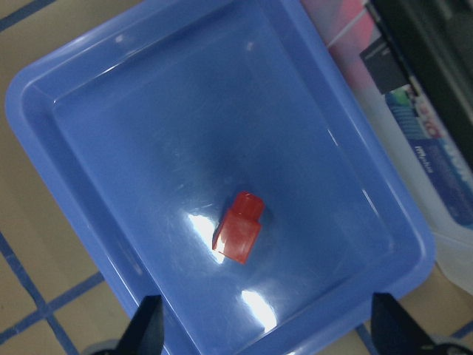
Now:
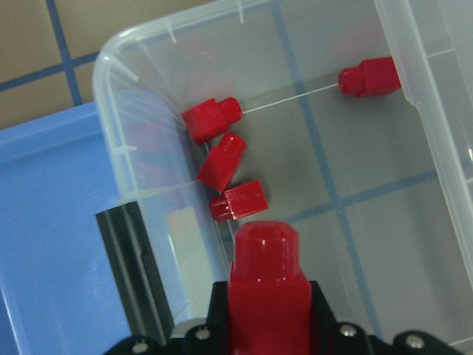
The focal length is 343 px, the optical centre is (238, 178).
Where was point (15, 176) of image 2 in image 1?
[105, 97]
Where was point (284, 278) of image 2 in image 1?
moved
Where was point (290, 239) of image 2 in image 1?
moved
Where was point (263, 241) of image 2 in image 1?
moved
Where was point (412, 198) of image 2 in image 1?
out of view
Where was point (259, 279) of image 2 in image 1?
moved
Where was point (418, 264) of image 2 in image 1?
out of view
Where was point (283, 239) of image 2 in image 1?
moved
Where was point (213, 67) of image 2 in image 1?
out of view
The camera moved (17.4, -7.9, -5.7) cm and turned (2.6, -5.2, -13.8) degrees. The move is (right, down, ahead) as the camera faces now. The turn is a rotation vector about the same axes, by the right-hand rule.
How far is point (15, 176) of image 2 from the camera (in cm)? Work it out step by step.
In image 1: (105, 97)
Lens distortion: small
Without the rotation = (105, 97) rotated by (-2.6, 5.2, 13.8) degrees = (161, 91)
Disparity in x = 161 − 15 = 146 px
Pixels from centre = 161 − 238 = -77 px
Depth = (focal length × move right − pixels from centre × move ahead) ÷ disparity = (343 × 17.4 − (-77) × (-5.7)) ÷ 146 = (5968.2 − 438.9) ÷ 146 = 5529.3 ÷ 146 = 37.9 cm
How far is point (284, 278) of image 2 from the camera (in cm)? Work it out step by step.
In image 1: it moved, so can't triangulate
Depth ≈ 13.2 cm
